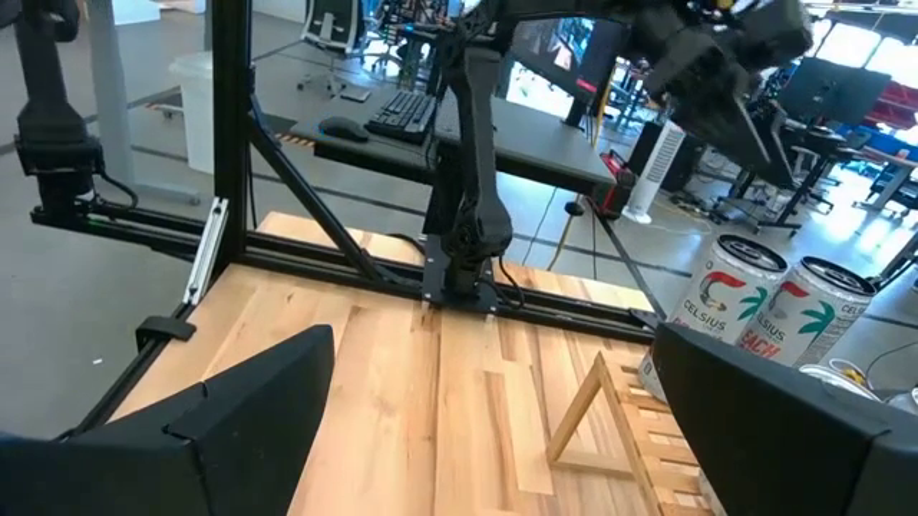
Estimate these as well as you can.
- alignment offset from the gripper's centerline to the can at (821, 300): 27.5 centimeters right, 9.9 centimeters down
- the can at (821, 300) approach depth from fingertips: 23.2 centimeters
